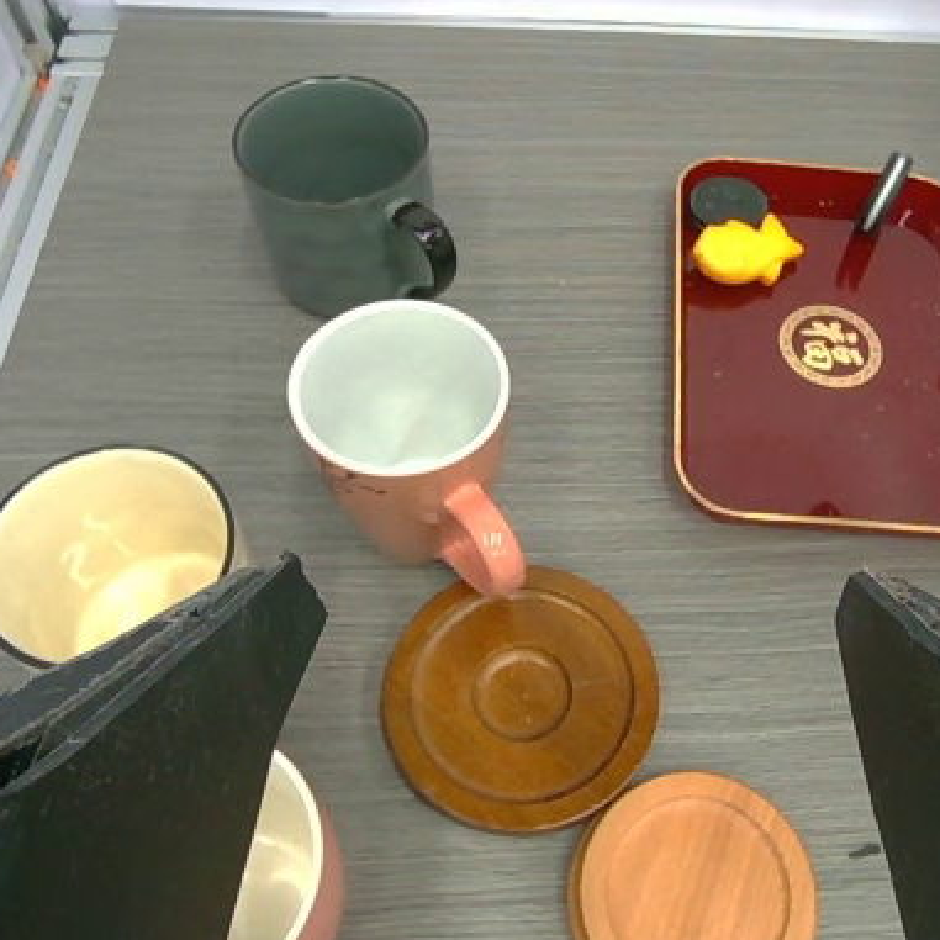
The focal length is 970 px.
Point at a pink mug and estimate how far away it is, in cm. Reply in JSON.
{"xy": [398, 393], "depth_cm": 40.8}
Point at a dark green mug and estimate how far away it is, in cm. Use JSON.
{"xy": [331, 151], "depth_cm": 49.0}
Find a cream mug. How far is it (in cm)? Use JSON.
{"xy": [112, 534], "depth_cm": 37.4}
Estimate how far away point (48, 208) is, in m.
0.53
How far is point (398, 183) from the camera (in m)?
0.44
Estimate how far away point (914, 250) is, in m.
0.56
